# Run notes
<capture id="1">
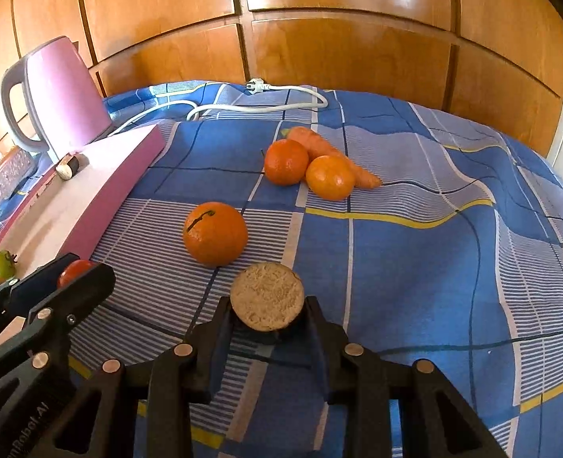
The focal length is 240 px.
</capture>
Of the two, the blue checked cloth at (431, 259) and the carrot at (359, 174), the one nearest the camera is the blue checked cloth.
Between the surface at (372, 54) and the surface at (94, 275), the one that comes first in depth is the surface at (94, 275).
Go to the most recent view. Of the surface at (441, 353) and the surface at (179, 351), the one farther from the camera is the surface at (441, 353).
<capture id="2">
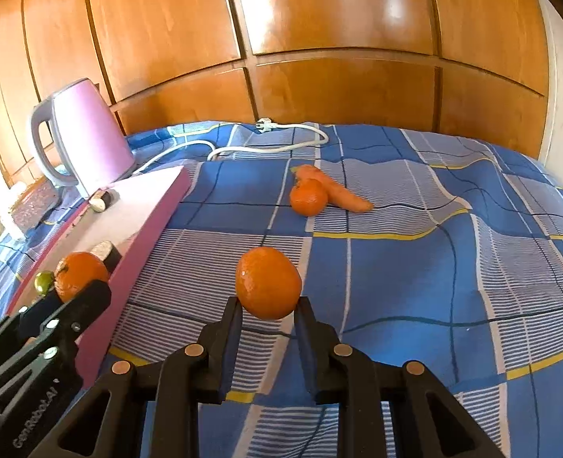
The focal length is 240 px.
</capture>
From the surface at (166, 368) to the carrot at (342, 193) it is 0.224 meters.
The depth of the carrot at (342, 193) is 0.246 meters.
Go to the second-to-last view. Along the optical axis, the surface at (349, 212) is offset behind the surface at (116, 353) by 0.075 meters.
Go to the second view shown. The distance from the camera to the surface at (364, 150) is 0.346 meters.
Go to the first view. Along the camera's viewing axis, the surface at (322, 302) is 0.126 meters out.
